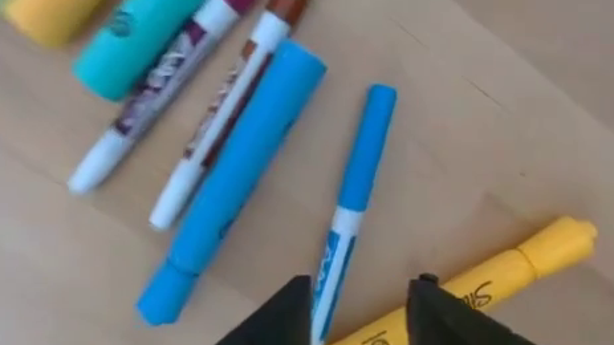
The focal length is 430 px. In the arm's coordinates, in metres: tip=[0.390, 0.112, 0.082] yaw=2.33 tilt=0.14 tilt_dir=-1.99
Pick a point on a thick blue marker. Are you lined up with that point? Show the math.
Thick blue marker: at (230, 187)
Where the gripper would land: (361, 233)
Offset right in the picture ≈ -0.050 m
Offset up in the picture ≈ 0.021 m
Picture right, in the arm's axes = (cos(yaw), sin(yaw)) = (cos(2.33), sin(2.33)) = (-0.688, 0.725)
Picture up, in the arm's axes = (-sin(yaw), cos(yaw)) = (-0.725, -0.688)
Move = offset right * picture right + offset up * picture up = -0.050 * (-0.688, 0.725) + 0.021 * (-0.725, -0.688) = (0.019, -0.051) m
Target = tip + move = (0.390, 0.112) + (0.019, -0.051) = (0.409, 0.061) m
Length of the move = sqrt(0.019^2 + (-0.051)^2) = 0.054 m
Lined up (within 0.02 m)? 0.054 >= 0.02, so no
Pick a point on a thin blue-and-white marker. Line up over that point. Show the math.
Thin blue-and-white marker: at (352, 203)
Where the gripper would land: (361, 233)
Offset right in the picture ≈ -0.005 m
Offset up in the picture ≈ 0.014 m
Picture right, in the arm's axes = (cos(yaw), sin(yaw)) = (cos(2.33), sin(2.33)) = (-0.688, 0.725)
Picture up, in the arm's axes = (-sin(yaw), cos(yaw)) = (-0.725, -0.688)
Move = offset right * picture right + offset up * picture up = -0.005 * (-0.688, 0.725) + 0.014 * (-0.725, -0.688) = (-0.007, -0.013) m
Target = tip + move = (0.390, 0.112) + (-0.007, -0.013) = (0.383, 0.099) m
Length of the move = sqrt((-0.007)^2 + (-0.013)^2) = 0.015 m
Lined up to begin with (within 0.02 m)? 0.015 < 0.02, so yes
